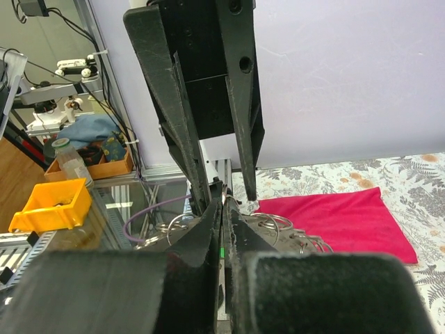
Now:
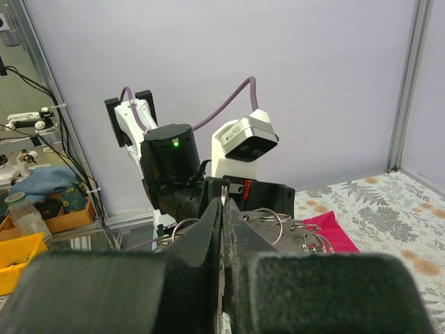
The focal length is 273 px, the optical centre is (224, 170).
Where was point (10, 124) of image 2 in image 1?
[60, 71]
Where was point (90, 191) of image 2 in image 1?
[129, 142]
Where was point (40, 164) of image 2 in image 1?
[85, 112]
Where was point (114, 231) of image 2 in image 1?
[150, 183]
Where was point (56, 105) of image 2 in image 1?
[98, 52]
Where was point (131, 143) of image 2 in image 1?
hidden
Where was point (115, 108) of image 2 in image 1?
hidden
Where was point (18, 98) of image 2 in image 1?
[67, 44]
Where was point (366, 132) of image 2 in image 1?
[433, 101]
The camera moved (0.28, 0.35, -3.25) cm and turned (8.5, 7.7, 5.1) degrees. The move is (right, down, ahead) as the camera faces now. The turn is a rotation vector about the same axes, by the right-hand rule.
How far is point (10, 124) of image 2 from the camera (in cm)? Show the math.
In image 1: (60, 71)
Lens distortion: small
Without the rotation = (60, 71) rotated by (-8.5, -7.7, -5.1) degrees = (6, 125)
Disparity in x = 6 - 10 = -4 px, too small to triangulate
Estimated depth: about 160.6 cm
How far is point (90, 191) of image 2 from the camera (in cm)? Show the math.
In image 1: (129, 142)
Lens distortion: small
Without the rotation = (129, 142) rotated by (-8.5, -7.7, -5.1) degrees = (85, 193)
Disparity in x = 85 - 90 = -5 px, too small to triangulate
Estimated depth: about 82.2 cm
